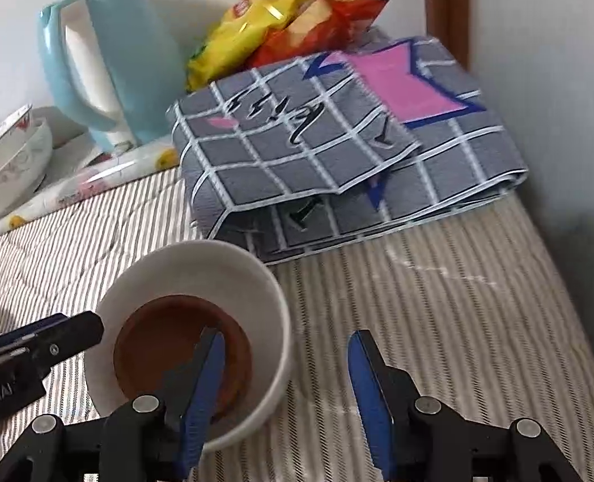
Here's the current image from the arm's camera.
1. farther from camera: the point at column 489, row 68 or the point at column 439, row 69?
point at column 489, row 68
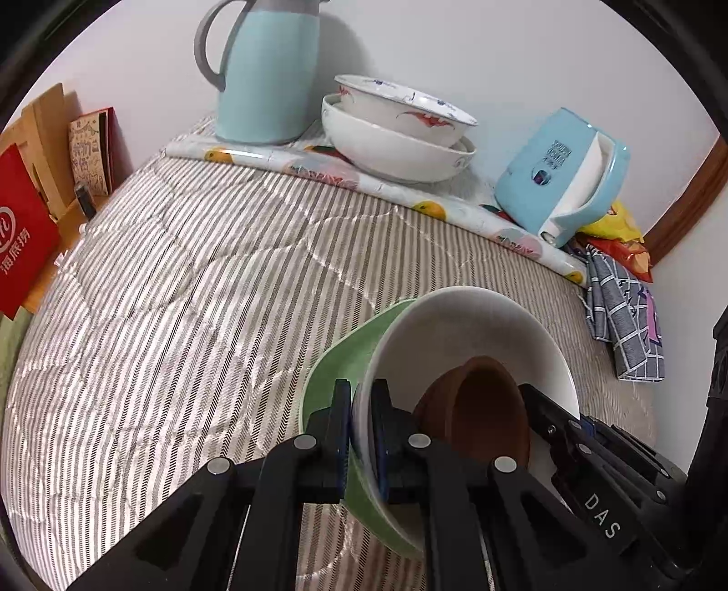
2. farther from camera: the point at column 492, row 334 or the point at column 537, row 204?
point at column 537, row 204
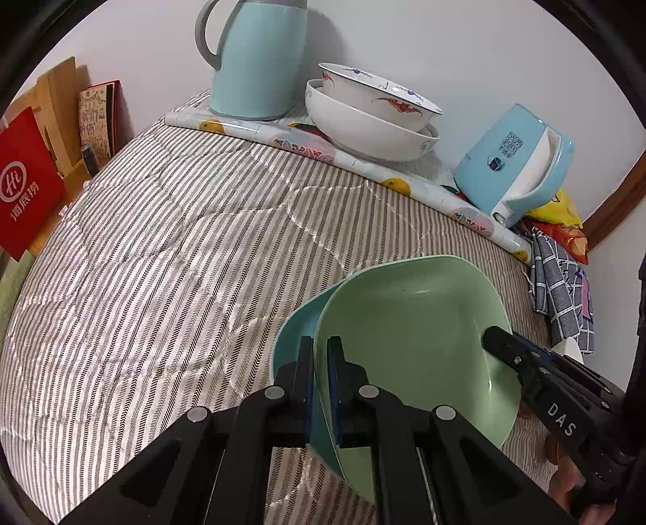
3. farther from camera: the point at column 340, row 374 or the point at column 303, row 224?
point at column 303, row 224
